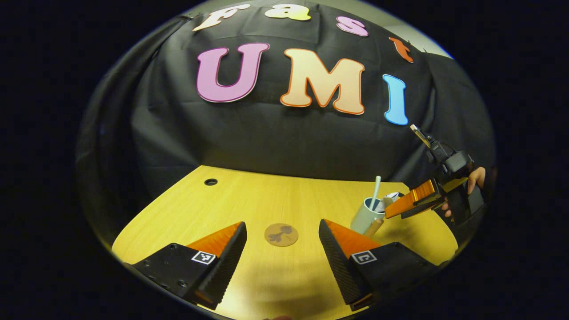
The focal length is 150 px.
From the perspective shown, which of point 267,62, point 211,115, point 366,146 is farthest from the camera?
point 366,146

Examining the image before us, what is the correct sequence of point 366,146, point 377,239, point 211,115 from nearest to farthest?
point 377,239, point 211,115, point 366,146

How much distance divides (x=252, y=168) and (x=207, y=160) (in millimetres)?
216

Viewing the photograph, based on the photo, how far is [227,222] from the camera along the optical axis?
315mm

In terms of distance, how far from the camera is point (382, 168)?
58.6cm

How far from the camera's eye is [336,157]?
0.570 m

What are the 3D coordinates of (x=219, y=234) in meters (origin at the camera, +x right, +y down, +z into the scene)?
(-0.058, 0.072, 0.102)

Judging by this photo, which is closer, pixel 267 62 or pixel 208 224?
pixel 208 224

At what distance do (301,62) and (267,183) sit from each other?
54.6 centimetres

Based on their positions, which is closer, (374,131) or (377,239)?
(377,239)

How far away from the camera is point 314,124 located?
0.512 meters

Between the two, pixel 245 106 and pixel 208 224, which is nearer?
pixel 208 224

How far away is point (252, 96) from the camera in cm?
46.0

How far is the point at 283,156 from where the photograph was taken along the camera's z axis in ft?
1.885

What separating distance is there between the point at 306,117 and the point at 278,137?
0.138 metres

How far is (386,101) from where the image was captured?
1.456 ft

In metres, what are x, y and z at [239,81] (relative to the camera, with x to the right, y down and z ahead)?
(-0.166, -0.345, 0.425)

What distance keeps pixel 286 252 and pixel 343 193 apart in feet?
1.162

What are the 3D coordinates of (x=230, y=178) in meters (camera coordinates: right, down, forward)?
(-0.217, 0.067, 0.536)

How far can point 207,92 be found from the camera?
1.420 feet

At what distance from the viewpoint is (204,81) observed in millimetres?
407

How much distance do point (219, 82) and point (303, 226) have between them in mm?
620

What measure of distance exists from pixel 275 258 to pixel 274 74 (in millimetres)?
622
